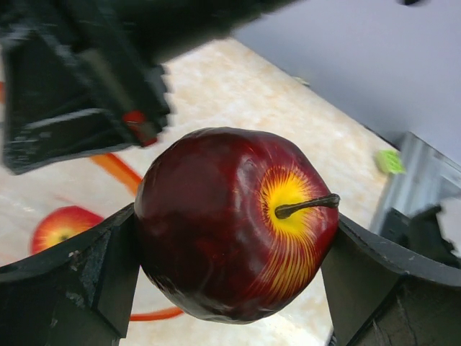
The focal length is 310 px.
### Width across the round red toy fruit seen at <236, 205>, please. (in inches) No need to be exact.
3 in.

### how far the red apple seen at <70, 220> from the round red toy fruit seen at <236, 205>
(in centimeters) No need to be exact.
30 cm.

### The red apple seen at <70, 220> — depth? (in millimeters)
331 mm.

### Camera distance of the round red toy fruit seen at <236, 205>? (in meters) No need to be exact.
0.09 m.

